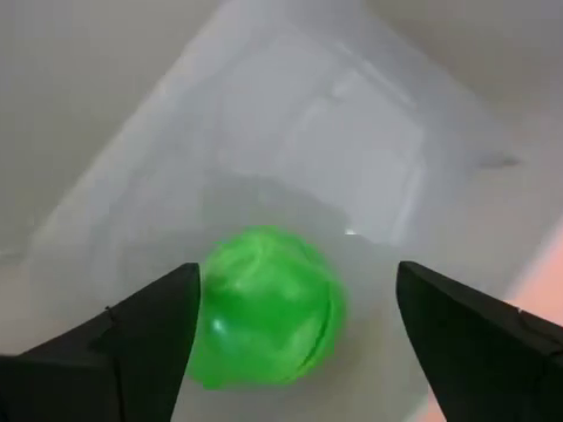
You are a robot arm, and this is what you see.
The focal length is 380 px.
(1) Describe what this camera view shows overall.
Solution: A shiny, rounded green object sits in a pale whitish container, with two black gripper fingers reaching in from the bottom of the view. The surroundings are greyish, and part of something pink or salmon-coloured shows at the right edge. The picture is rather blurry.
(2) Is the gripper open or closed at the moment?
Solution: The gripper is open, with its two fingers apart.
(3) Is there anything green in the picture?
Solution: Yes, there is a rounded green object.
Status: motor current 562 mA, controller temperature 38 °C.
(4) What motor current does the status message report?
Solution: 562 mA
(5) Work out how far the point at (275, 257) is from the camera's viewpoint. Report lengths in inches. A rough figure will do. Format: JSON
Solution: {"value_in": 5}
(6) Please identify which of the point at (226, 60) and the round green produce @ (265, 307) is nearest the camera. Format: JSON
Solution: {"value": "round green produce @ (265, 307)"}
